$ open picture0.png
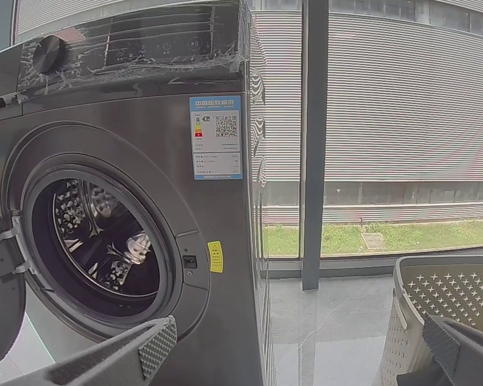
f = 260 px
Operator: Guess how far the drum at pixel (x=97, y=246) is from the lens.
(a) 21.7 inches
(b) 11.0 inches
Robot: a
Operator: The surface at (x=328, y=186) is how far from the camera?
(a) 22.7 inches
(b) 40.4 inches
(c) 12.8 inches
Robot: b
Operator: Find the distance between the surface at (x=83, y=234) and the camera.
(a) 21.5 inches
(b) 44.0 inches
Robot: a
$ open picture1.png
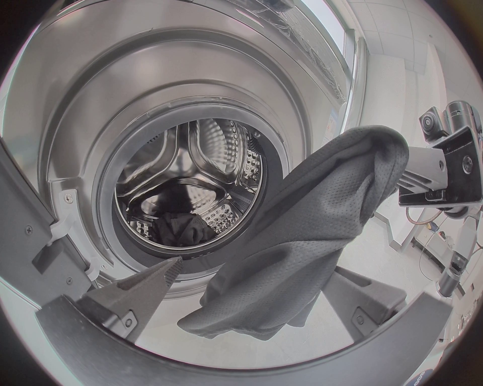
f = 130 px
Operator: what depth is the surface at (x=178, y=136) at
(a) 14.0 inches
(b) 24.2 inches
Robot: a
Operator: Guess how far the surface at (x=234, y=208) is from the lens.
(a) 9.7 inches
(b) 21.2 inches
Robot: b
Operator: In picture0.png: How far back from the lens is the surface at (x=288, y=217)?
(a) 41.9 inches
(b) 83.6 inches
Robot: a
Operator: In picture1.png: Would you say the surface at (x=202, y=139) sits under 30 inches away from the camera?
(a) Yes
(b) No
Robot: a
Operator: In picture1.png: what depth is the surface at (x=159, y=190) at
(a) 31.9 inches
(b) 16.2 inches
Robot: b
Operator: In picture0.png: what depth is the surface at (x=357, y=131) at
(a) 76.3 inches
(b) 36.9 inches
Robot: b
